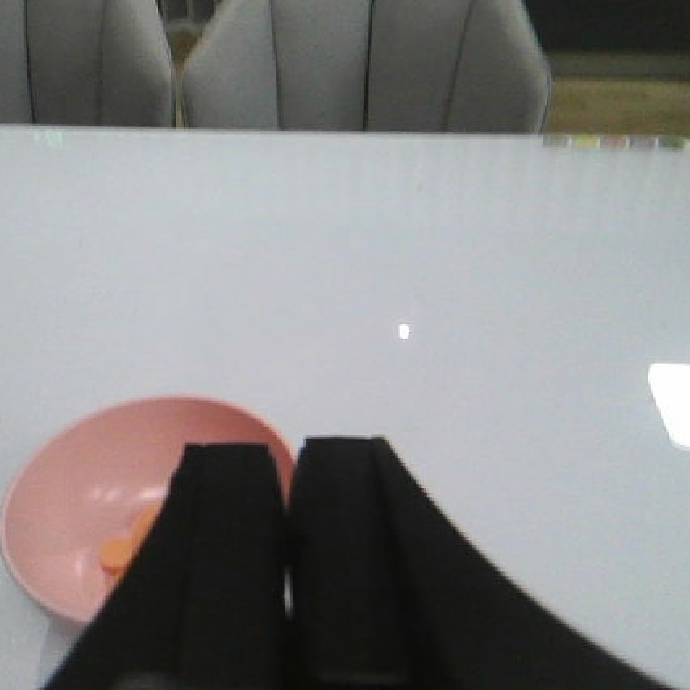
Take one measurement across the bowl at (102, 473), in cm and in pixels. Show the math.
Real span ≈ 13.3 cm
Opposite edges: (10, 568), (250, 414)
Span in pixels = √((250 - 10)² + (568 - 414)²) = 285 px
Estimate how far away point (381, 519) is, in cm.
9.6
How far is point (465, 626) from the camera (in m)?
0.07
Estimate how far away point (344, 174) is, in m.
0.78
